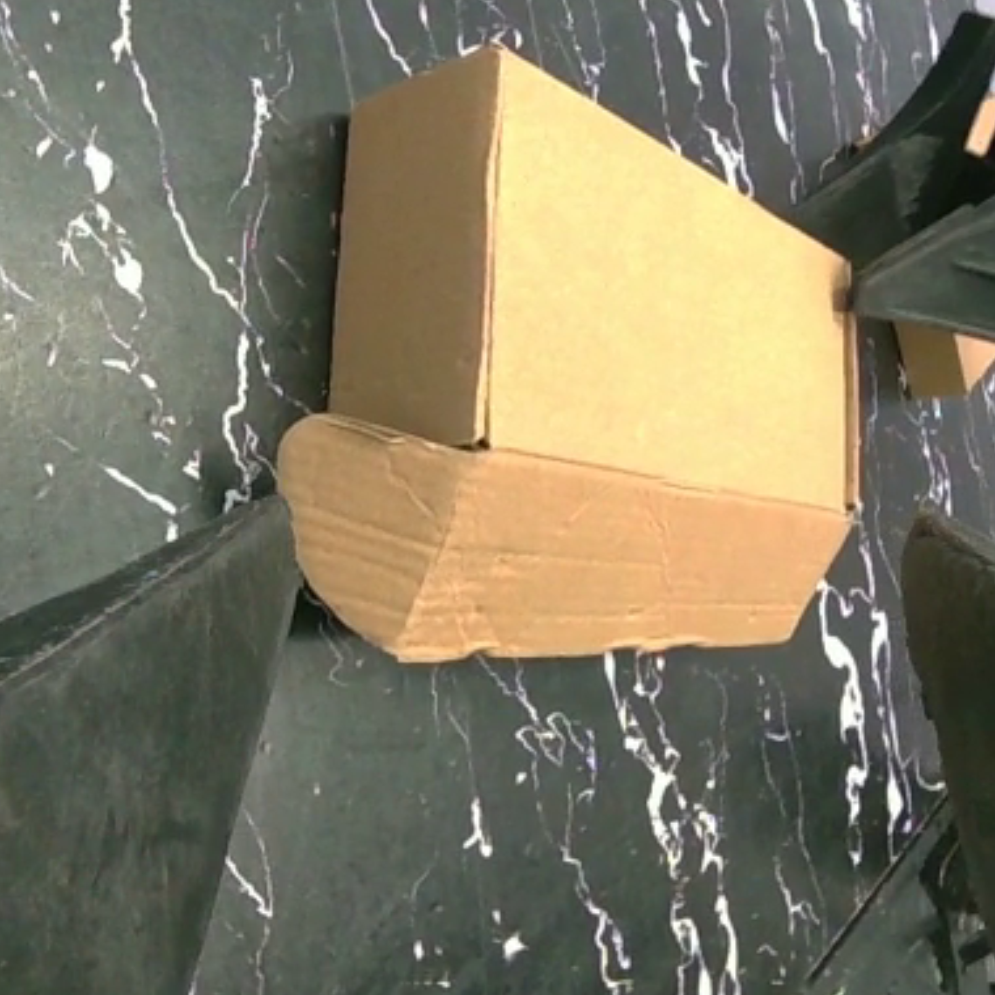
(1) How far would my fingertips travel in a straight line to get to the cardboard at pixel (946, 362)?
A: 633 millimeters
B: 412 millimeters
Solution: B: 412 millimeters
(2) How far would my fingertips travel in a straight line to get to the box at pixel (579, 446)?
A: 40 millimeters
B: 129 millimeters
C: 59 millimeters
D: 88 millimeters
Solution: D: 88 millimeters
